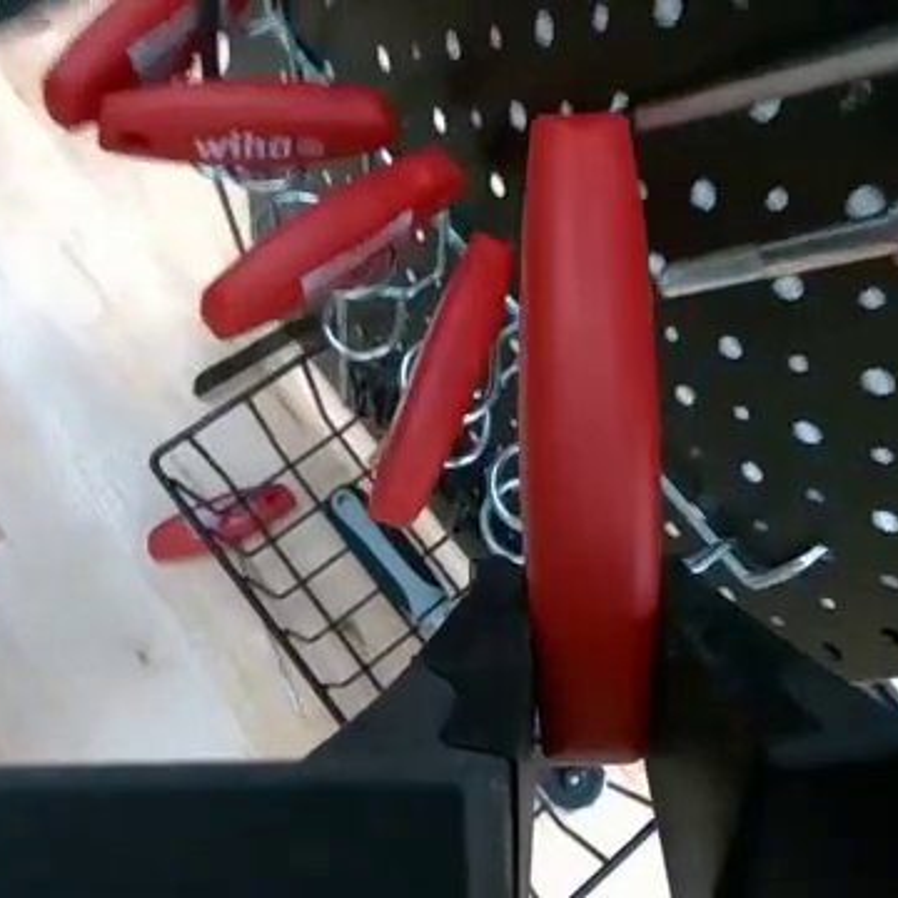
Q1. In image space from the wrist cam, does the gripper go up or down toward the red-handled screwdriver?
A1. up

